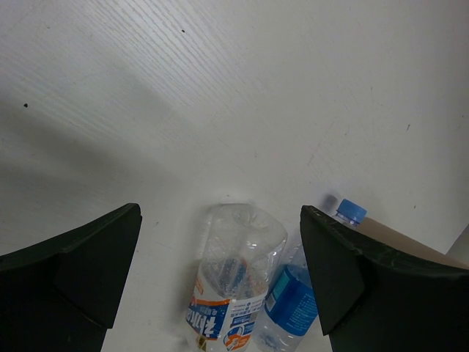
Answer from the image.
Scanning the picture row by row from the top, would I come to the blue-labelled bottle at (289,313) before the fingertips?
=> no
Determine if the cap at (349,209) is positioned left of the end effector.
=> no
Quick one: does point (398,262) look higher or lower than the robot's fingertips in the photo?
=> lower
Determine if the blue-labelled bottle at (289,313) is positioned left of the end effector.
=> no
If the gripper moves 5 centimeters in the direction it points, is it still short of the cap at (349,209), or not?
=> yes
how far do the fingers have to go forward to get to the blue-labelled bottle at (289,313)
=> 0.014 meters
